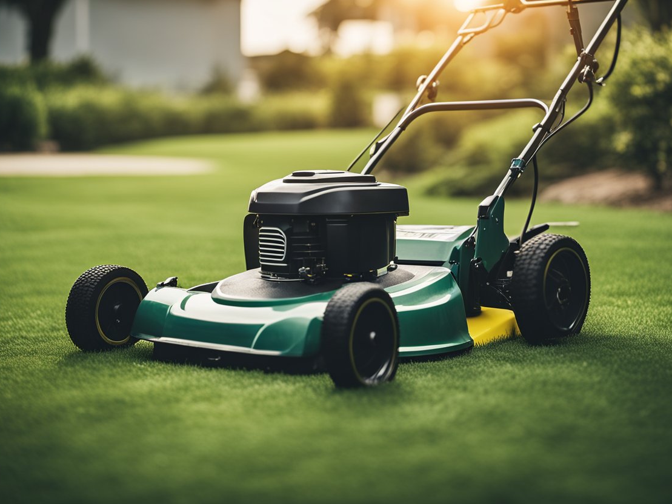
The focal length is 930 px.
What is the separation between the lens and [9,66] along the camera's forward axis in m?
28.0

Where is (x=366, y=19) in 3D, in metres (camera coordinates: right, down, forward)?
(1.71, -13.11, 52.39)

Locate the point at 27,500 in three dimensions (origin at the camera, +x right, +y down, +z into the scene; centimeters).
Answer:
(-93, 75, 280)

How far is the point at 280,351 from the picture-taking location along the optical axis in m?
4.05

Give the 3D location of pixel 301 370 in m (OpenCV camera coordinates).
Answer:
(-0.15, 0.53, 4.12)

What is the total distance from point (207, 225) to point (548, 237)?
691 cm

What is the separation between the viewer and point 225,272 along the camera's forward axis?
293 inches

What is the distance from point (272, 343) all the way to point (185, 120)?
2844 centimetres

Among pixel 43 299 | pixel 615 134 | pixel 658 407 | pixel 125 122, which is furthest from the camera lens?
pixel 125 122

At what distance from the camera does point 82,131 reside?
86.1 ft

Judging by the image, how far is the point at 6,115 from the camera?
21645 mm

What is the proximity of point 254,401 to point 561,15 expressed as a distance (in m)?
18.0

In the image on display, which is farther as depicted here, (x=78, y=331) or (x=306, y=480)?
(x=78, y=331)

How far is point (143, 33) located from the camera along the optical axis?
38.6 metres

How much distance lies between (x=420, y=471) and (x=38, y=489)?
1.20 m

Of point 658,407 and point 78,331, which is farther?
point 78,331

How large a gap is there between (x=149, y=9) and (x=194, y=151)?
1580cm

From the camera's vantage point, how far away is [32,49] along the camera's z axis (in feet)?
103

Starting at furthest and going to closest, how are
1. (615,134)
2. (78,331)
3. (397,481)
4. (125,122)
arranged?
(125,122) > (615,134) > (78,331) > (397,481)

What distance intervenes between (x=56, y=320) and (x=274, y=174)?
1349 centimetres

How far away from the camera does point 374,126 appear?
30304 mm

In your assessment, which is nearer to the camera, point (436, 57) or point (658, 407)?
point (658, 407)

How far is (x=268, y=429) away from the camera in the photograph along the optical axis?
3366 mm
